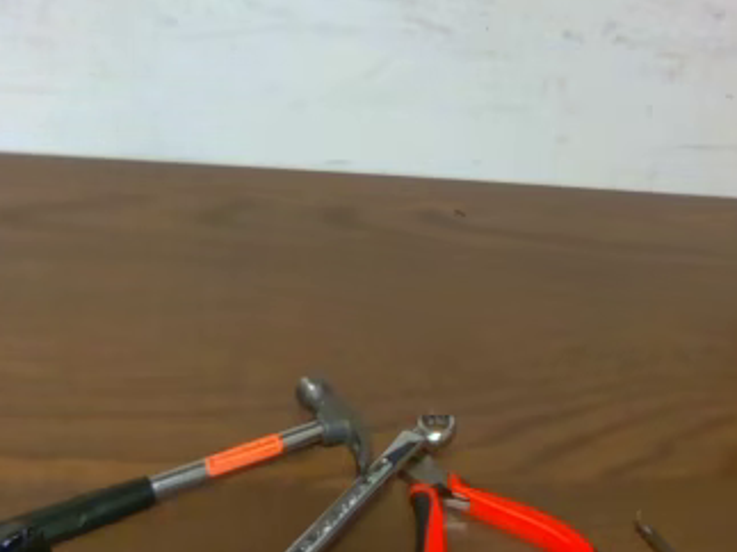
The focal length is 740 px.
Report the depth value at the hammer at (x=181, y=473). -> 312 mm.
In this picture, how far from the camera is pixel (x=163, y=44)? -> 544 mm.
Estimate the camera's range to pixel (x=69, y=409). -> 349 mm.
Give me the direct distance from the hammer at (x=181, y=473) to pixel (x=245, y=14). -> 355 mm.
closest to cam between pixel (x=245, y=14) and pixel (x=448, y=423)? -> Pixel (x=448, y=423).
